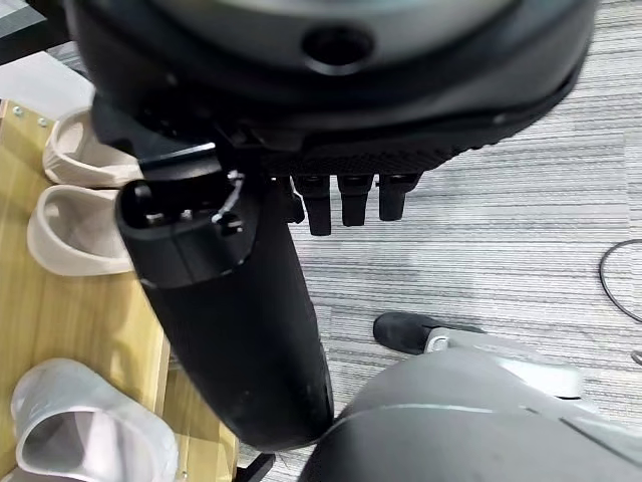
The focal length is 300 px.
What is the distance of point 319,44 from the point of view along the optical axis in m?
0.04

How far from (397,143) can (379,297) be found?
514 millimetres

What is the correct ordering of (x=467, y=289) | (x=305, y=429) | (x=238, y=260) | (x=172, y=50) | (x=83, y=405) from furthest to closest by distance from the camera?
(x=467, y=289) > (x=83, y=405) > (x=305, y=429) > (x=238, y=260) > (x=172, y=50)

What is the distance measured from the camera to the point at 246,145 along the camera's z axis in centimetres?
6.3

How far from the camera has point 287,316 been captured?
0.09 metres

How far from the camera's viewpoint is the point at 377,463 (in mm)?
77

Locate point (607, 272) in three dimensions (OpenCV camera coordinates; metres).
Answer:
(0.461, 0.038, 0.486)

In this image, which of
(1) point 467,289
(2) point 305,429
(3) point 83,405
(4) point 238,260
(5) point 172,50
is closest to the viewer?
(5) point 172,50

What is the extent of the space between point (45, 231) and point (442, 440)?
1.331ft

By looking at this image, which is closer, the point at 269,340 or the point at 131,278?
the point at 269,340

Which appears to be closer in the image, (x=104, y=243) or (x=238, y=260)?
(x=238, y=260)

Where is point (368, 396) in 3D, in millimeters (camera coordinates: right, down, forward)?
(17, 51, 106)

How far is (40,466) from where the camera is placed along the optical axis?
299 millimetres

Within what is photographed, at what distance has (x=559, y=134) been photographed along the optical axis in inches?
20.87

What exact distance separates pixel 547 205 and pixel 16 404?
796 millimetres

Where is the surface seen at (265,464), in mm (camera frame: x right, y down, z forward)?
(-97, 375, 528)

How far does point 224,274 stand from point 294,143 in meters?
0.03

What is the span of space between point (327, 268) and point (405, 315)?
0.17 m

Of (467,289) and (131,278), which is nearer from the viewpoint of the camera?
(131,278)

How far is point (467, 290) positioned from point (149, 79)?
561 mm

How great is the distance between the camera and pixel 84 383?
33.7 centimetres

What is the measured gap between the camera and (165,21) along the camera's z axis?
0.04 metres

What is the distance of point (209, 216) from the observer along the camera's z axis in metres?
0.07
